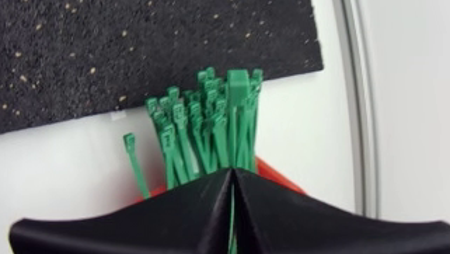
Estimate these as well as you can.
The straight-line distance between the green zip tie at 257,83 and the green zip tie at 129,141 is 12.1 centimeters.
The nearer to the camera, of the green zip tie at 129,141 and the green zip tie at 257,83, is the green zip tie at 129,141.
